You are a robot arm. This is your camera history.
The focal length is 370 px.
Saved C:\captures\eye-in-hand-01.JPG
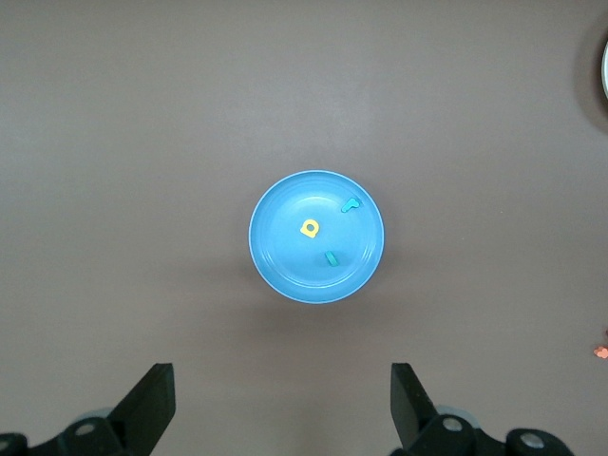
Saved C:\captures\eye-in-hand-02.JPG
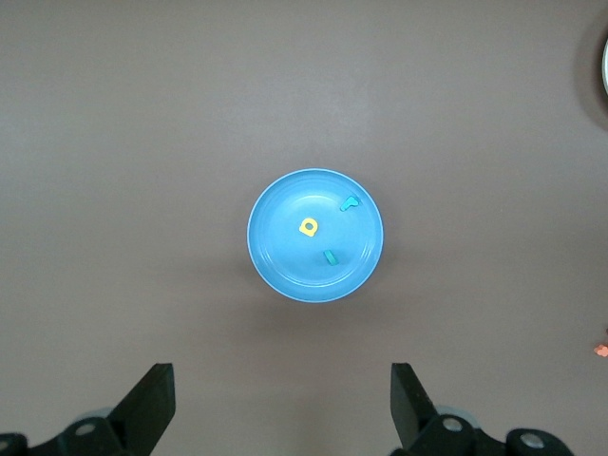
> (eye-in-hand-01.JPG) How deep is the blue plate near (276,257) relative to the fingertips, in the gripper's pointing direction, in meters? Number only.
0.392
